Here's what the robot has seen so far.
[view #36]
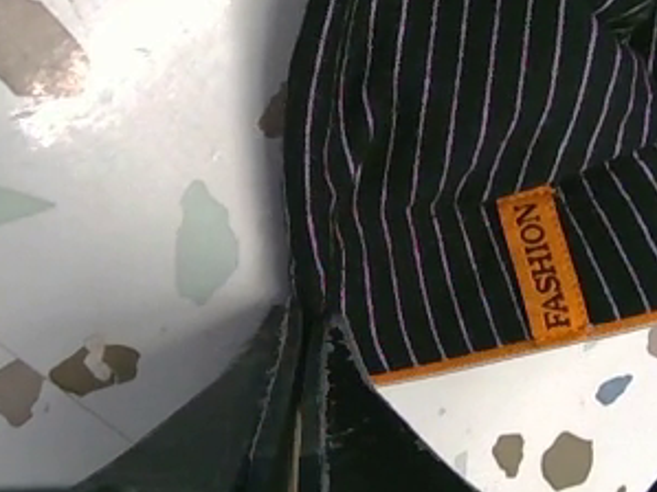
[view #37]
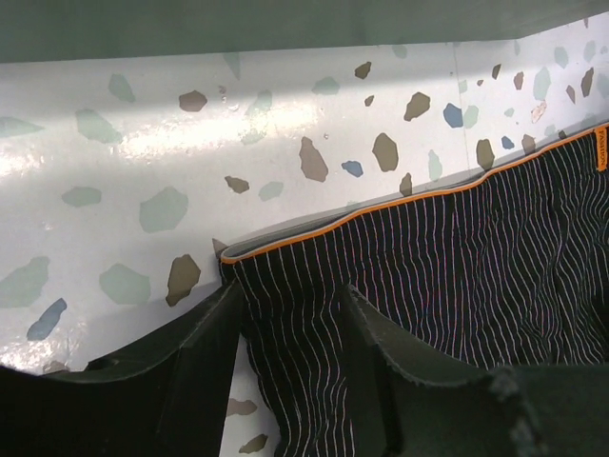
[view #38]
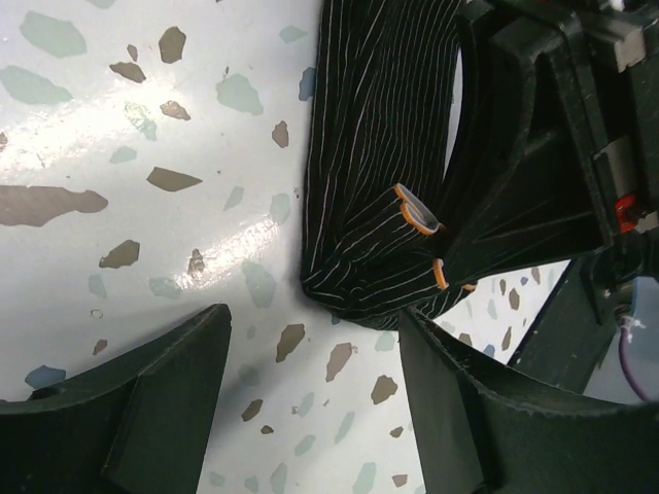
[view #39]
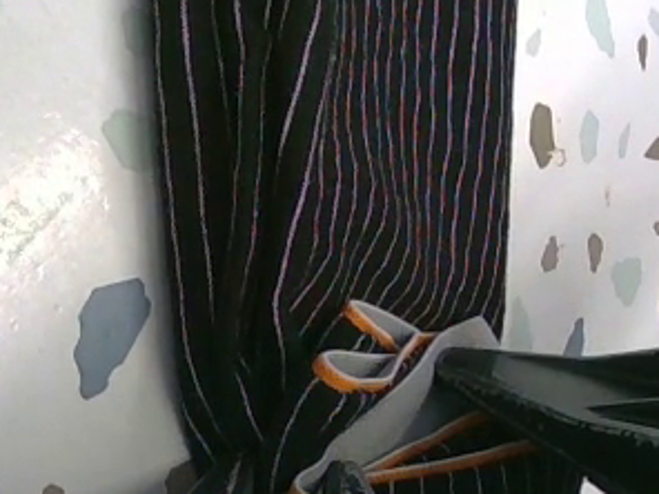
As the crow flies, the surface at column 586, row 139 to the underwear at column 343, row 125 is 4.3 in.
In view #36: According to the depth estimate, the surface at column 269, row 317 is 5.4 in from the camera.
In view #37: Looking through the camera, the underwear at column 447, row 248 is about 7.9 in away.
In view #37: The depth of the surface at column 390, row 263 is 7.3 in.
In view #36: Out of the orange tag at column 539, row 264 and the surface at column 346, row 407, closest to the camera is the surface at column 346, row 407.
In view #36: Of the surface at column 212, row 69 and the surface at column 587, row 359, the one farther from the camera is the surface at column 587, row 359.
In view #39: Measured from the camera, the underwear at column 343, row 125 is 6.2 in away.
